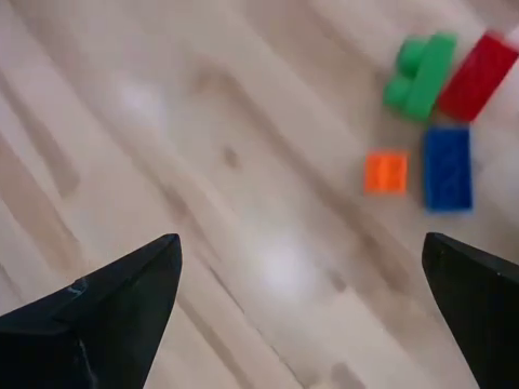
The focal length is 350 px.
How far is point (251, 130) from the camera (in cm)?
32.0
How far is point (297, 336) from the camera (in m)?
0.301
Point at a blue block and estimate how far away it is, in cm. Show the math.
Location: (448, 141)
Edge pixels: (448, 128), (448, 211)
Span in the image = 211 - 128 = 83 px
True span ~ 6.3 cm
Depth = focal length * true span / span in the image = 350 * 6.3 / 83 = 26.6 cm
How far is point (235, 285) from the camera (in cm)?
31.4
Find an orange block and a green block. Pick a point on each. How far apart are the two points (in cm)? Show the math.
Orange block: pixel (385, 163), depth ~ 27.6 cm
Green block: pixel (424, 58), depth ~ 26.4 cm
Gap in the image plane ~ 8.3 cm
Depth gap = 27.6 - 26.4 = 1.2 cm
Total distance = sqrt(gap in the image plane**2 + depth gap**2) = sqrt(8.3**2 + 1.2**2) = 8.4 cm
